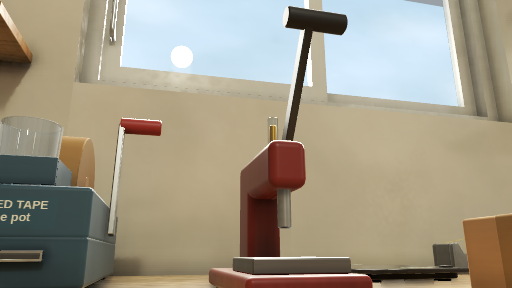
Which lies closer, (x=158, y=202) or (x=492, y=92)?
(x=158, y=202)

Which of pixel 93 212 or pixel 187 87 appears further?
pixel 187 87

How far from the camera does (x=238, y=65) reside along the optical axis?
3020mm

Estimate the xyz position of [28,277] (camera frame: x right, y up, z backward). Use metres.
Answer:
(-0.199, -0.117, -0.346)

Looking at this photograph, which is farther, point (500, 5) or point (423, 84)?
point (423, 84)

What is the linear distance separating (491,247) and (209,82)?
701 mm

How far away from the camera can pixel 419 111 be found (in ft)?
3.464

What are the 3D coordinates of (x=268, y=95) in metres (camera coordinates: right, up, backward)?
(0.030, 0.118, -0.961)

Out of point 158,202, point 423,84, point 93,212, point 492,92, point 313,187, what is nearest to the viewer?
point 93,212

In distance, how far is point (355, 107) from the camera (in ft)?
3.311

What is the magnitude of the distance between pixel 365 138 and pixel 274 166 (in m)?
0.586

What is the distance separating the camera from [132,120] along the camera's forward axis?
1.792 feet

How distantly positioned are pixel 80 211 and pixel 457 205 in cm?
86.1

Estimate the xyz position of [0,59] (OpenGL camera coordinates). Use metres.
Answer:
(-0.492, 0.163, -0.761)

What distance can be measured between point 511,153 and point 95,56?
104.9cm

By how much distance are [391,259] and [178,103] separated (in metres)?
0.569

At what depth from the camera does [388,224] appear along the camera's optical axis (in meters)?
0.879

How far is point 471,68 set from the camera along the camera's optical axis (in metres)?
1.181

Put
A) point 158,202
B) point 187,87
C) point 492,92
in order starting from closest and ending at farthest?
point 158,202 < point 187,87 < point 492,92

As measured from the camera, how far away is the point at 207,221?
2.569 ft

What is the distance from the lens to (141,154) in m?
0.785

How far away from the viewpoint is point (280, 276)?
12.44 inches

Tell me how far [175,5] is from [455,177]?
260.2 centimetres
